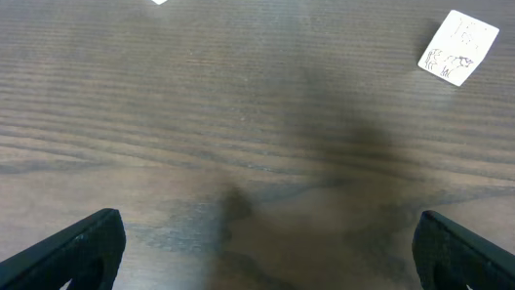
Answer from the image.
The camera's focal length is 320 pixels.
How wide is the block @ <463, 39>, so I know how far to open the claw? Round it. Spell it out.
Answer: three centimetres
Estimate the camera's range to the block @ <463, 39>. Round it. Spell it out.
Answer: nineteen centimetres
